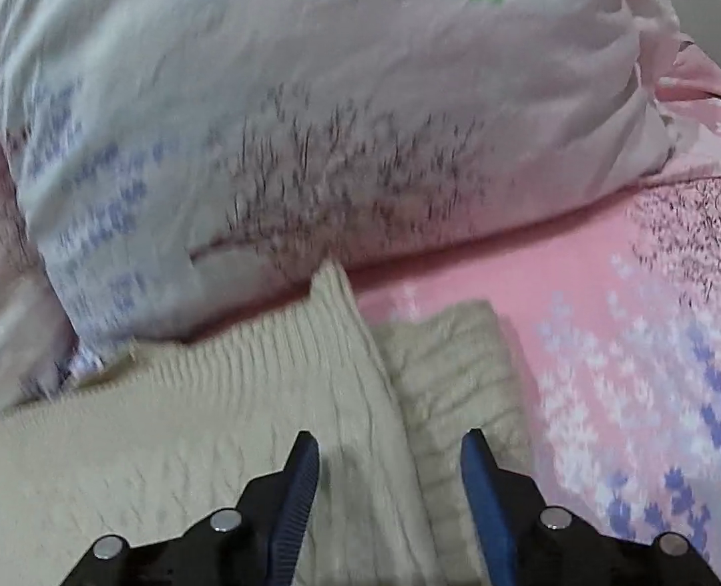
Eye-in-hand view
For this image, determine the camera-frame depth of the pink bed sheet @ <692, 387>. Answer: Close to 11.3cm.
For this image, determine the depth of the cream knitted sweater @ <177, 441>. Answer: Close to 16.5cm.
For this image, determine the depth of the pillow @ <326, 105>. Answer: Close to 14.8cm.
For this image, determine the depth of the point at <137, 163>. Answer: Close to 16.2cm.
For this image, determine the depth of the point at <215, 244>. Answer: Close to 18.5cm.
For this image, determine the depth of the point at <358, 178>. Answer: Close to 16.5cm.
